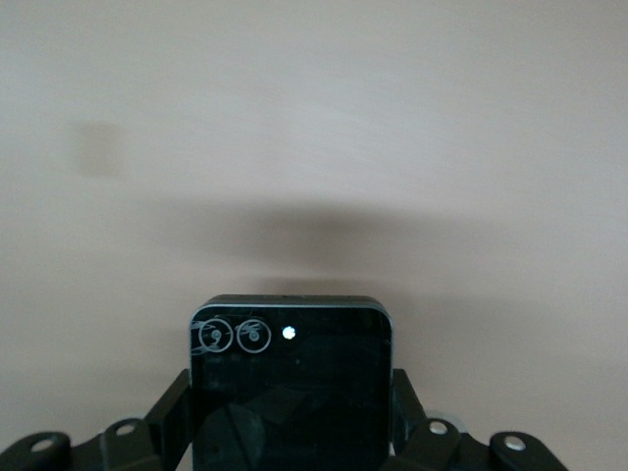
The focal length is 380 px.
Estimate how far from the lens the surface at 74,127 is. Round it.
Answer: 0.21 meters or so.
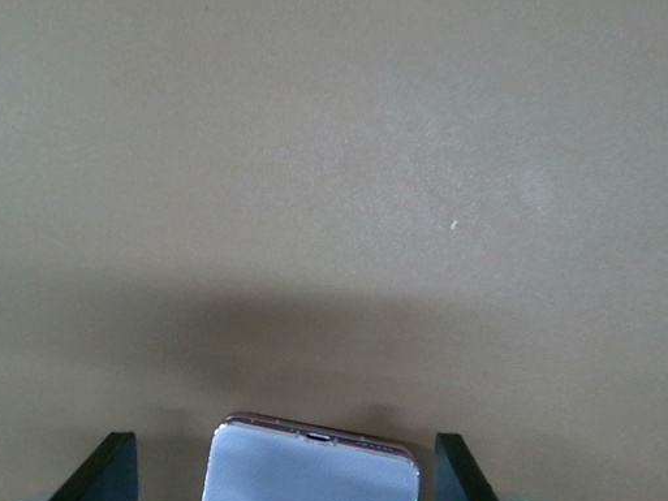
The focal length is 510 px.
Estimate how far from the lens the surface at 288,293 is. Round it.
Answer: 0.19 meters or so.
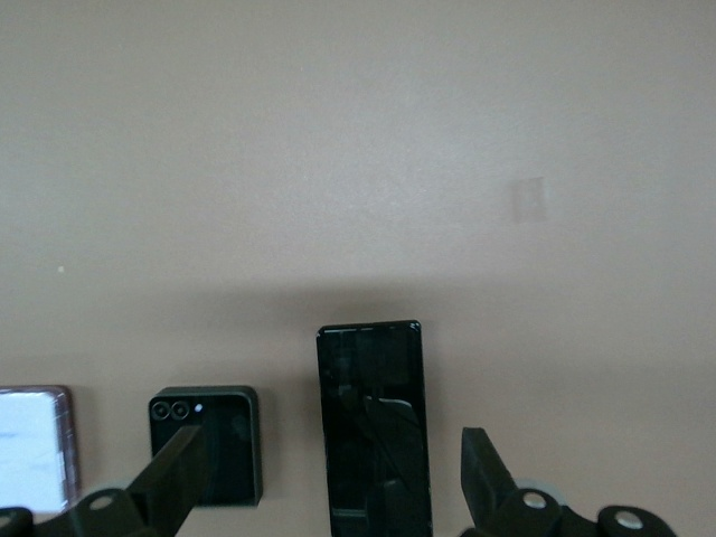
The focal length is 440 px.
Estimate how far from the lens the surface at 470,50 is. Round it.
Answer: 0.28 meters or so.
